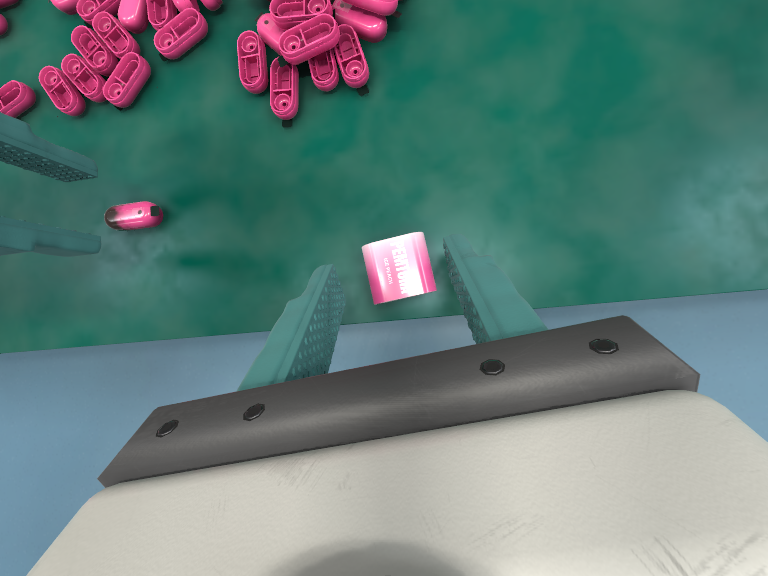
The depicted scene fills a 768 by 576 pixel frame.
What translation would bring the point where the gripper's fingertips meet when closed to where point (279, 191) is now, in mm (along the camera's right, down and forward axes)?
(-78, -59, 56)

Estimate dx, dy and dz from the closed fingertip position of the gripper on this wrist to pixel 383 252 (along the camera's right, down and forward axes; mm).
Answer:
(-5, -13, 27)

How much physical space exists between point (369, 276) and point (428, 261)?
38mm

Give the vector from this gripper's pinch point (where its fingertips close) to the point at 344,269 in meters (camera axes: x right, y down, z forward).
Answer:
(-0.031, -0.003, 0.048)

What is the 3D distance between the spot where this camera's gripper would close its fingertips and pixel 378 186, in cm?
7.6

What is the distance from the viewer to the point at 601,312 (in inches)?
35.72

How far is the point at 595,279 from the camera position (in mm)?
212

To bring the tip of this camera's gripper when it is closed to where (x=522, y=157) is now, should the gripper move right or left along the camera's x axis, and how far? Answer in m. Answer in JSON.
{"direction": "right", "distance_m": 0.085}

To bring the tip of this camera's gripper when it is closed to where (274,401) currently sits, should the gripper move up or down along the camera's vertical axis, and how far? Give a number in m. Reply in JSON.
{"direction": "down", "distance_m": 0.034}

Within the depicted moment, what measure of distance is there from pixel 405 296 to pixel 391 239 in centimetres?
3.6

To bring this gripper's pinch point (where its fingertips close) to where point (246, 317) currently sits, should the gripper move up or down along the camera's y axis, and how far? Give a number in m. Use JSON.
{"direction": "down", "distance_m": 0.030}

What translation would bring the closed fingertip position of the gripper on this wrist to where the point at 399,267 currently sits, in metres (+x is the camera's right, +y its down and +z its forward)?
(0.005, -0.003, 0.025)

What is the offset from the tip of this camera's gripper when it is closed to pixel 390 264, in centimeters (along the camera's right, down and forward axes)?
(0.0, -0.5, 2.6)

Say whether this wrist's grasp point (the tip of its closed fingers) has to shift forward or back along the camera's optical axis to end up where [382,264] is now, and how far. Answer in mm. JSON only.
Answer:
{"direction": "forward", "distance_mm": 27}

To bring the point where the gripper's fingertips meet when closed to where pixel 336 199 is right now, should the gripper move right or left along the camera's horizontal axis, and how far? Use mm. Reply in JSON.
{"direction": "left", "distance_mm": 37}

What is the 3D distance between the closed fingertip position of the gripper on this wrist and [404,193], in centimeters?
7.1

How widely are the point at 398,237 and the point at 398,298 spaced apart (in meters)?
0.04

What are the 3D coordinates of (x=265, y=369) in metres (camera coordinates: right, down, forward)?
(-0.037, 0.025, 0.106)

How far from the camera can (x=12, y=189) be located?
272 millimetres

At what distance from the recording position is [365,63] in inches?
8.84
